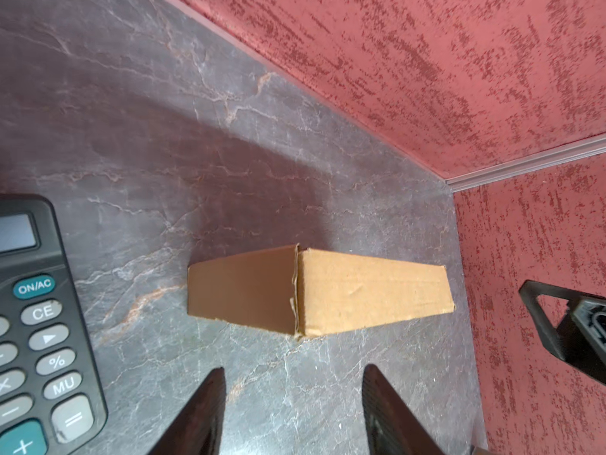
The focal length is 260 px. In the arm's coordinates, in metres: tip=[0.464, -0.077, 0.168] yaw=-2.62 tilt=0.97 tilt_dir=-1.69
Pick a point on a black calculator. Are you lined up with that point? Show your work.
Black calculator: pixel (16, 403)
Where the gripper would land, going straight down: (160, 342)
Gap right in the picture ≈ -0.076 m
Gap up in the picture ≈ -0.021 m
Picture right, in the arm's axes = (cos(yaw), sin(yaw)) = (cos(-2.62), sin(-2.62)) = (-0.867, -0.498)
Picture up, in the arm's axes = (-sin(yaw), cos(yaw)) = (0.498, -0.867)
Move = gap right * picture right + gap up * picture up = -0.076 * (-0.867, -0.498) + (-0.021) * (0.498, -0.867) = (0.055, 0.056) m
Target = tip + move = (0.464, -0.077) + (0.055, 0.056) = (0.519, -0.021) m
Distance to move = sqrt(0.055^2 + 0.056^2) = 0.078 m
Lined up (within 0.02 m)? 0.078 >= 0.02, so no
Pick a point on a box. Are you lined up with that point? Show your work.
Box: pixel (287, 289)
Where the gripper would land, going straight down: (160, 342)
Gap right in the picture ≈ 0.020 m
Gap up in the picture ≈ 0.032 m
Picture right, in the arm's axes = (cos(yaw), sin(yaw)) = (cos(-2.62), sin(-2.62)) = (-0.867, -0.498)
Picture up, in the arm's axes = (-sin(yaw), cos(yaw)) = (0.498, -0.867)
Move = gap right * picture right + gap up * picture up = 0.020 * (-0.867, -0.498) + 0.032 * (0.498, -0.867) = (-0.001, -0.038) m
Target = tip + move = (0.464, -0.077) + (-0.001, -0.038) = (0.463, -0.115) m
Distance to move = sqrt((-0.001)^2 + (-0.038)^2) = 0.038 m
Lined up (within 0.02 m)? 0.038 >= 0.02, so no
